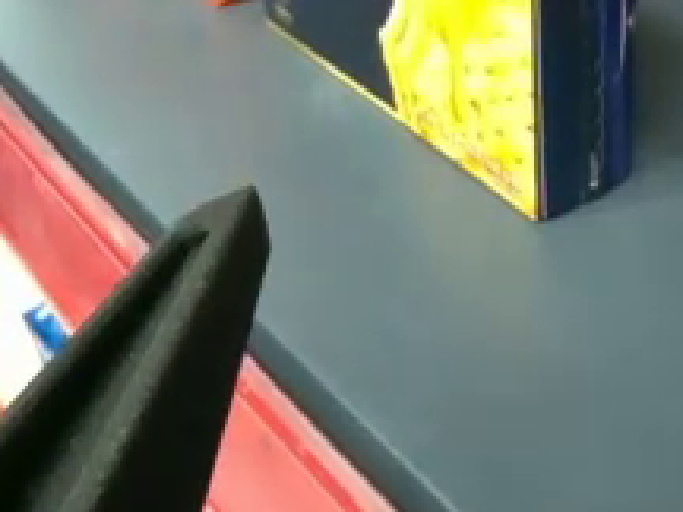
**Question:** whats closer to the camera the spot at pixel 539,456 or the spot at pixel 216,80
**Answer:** spot at pixel 539,456

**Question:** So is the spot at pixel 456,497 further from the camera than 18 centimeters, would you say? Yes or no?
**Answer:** Yes.

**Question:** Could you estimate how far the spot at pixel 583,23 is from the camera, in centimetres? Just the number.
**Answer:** 26.7

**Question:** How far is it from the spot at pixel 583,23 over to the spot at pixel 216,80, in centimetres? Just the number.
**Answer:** 15.5

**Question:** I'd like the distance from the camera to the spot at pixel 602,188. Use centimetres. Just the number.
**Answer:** 30.2

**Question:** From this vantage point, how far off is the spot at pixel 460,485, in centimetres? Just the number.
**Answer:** 23.1

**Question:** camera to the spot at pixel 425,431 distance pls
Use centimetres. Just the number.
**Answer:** 24.5

